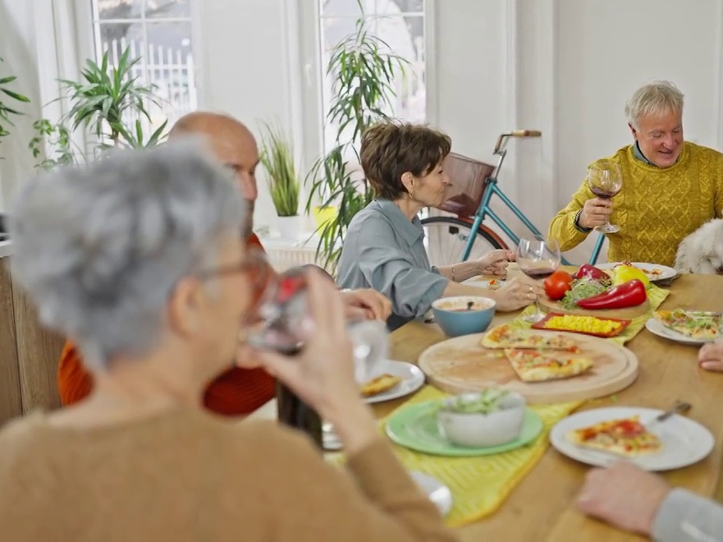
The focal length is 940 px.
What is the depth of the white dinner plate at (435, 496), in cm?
133.9
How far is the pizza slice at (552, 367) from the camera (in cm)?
185.5
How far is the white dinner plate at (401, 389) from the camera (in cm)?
185.5
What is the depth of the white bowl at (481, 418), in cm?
149.3
